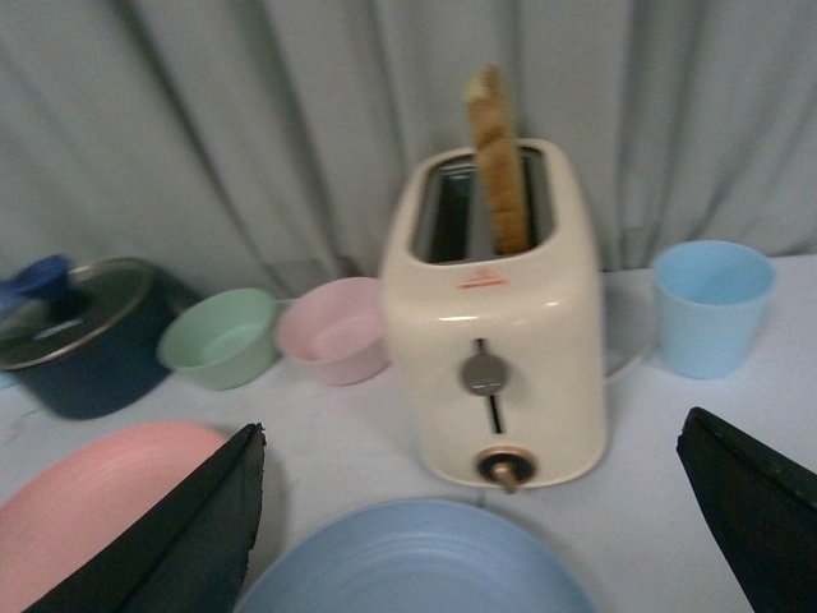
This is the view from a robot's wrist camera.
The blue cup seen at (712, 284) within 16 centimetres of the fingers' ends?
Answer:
nope
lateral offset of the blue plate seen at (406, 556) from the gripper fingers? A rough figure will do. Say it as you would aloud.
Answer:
left by one centimetre
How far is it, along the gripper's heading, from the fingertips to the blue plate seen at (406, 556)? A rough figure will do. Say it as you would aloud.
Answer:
thirteen centimetres
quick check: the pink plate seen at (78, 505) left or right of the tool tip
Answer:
left
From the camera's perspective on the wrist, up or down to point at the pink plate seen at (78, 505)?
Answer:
down
